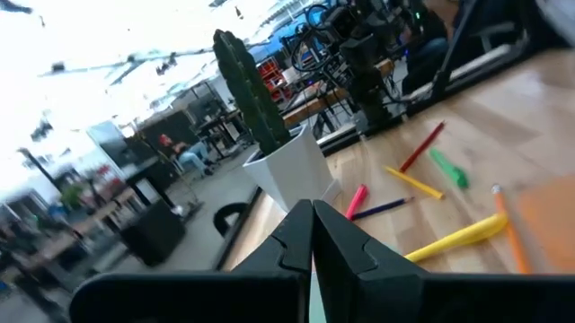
the yellow-orange pencil near (410, 179) forward distance from tips along the approach axis = 32.6 centimeters.
closer to fingertips, the white plant pot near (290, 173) vs the dark blue pencil near (402, 201) = The dark blue pencil.
the yellow-orange pencil near (410, 179) lateral position vs fingertips = Right by 17.9 centimeters.
